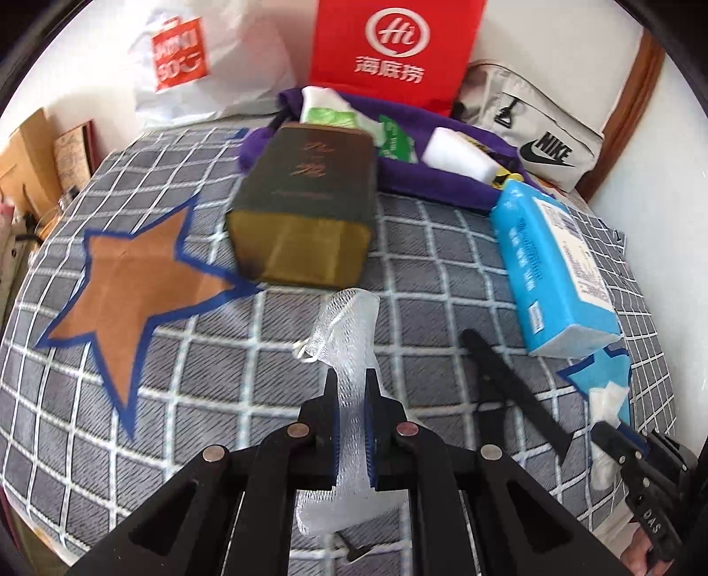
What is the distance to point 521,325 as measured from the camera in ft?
0.624

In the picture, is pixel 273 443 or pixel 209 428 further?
pixel 209 428

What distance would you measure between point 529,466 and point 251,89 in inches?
19.33

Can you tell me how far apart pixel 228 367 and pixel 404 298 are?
12.0 cm

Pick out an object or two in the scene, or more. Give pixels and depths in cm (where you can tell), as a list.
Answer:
- brown star (128,283): 15.0 cm
- red bag (393,48)

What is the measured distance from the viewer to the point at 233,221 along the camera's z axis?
5.06 inches

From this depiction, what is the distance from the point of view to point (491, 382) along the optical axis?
16.1 cm

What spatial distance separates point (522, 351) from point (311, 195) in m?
0.184

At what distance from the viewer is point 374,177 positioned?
15.6 centimetres

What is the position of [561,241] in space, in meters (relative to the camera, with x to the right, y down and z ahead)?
(0.174, -0.055, 0.169)

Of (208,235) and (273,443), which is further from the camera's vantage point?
(208,235)

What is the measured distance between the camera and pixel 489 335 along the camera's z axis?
0.593ft

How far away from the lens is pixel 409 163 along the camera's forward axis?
0.217 meters

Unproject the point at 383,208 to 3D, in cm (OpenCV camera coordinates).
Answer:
(3.0, -8.7, 22.8)

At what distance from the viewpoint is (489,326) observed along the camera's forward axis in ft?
0.605

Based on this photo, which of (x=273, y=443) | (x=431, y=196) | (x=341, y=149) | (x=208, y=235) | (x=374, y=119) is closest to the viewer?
(x=273, y=443)

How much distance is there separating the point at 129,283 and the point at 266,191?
0.417 ft

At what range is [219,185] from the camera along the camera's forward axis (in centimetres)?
21.3
